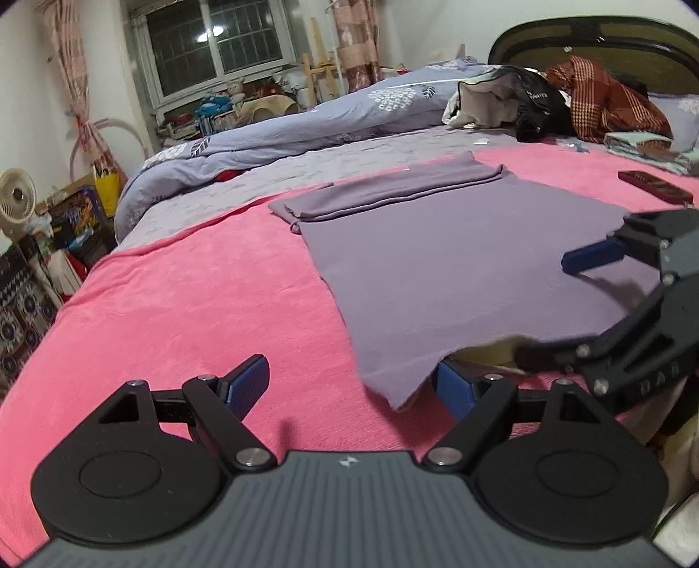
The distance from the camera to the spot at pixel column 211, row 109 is 8.2 ft.
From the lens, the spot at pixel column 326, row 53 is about 6.9 ft away.
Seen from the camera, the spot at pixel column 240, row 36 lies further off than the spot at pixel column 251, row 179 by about 4.9 ft.
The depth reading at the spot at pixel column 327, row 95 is 7.5 ft.
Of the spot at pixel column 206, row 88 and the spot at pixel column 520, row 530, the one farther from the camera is the spot at pixel column 206, row 88.
